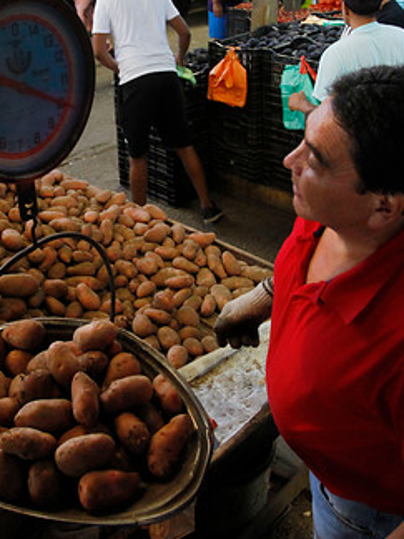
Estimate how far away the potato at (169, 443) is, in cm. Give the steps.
Endpoints: (183, 413), (155, 478)
Real span ~ 14.9 cm
Apparent span = sqrt((183 - 155)**2 + (478 - 413)**2) = 71 px
Focal length ~ 690 px
Depth = focal length * real span / apparent span = 690 * 14.9 / 71 = 144.8 cm
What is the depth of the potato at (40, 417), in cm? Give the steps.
Endpoints: (13, 419), (73, 419)
Real span ~ 13.4 cm
Apparent span = 73 - 13 = 60 px
Depth = focal length * real span / apparent span = 690 * 13.4 / 60 = 154.1 cm
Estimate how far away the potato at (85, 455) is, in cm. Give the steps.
Endpoints: (55, 465), (115, 441)
Real span ~ 13.2 cm
Apparent span = sqrt((115 - 55)**2 + (465 - 441)**2) = 65 px
Depth = focal length * real span / apparent span = 690 * 13.2 / 65 = 140.1 cm
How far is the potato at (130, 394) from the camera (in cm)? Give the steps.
Endpoints: (101, 402), (153, 386)
Real span ~ 12.5 cm
Apparent span = sqrt((153 - 101)**2 + (402 - 386)**2) = 54 px
Depth = focal length * real span / apparent span = 690 * 12.5 / 54 = 159.7 cm
